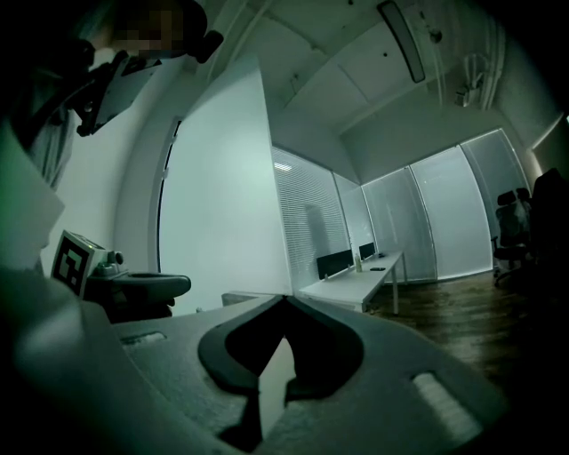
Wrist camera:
Compared with the spot at column 307, row 142, is the spot at column 340, row 293 farther from the camera? Yes or no? no
Kindly provide the distance between the spot at column 340, row 293 and the spot at column 372, row 203. 243 cm
The spot at column 372, row 203 or the spot at column 344, row 198, farther from camera? the spot at column 372, row 203
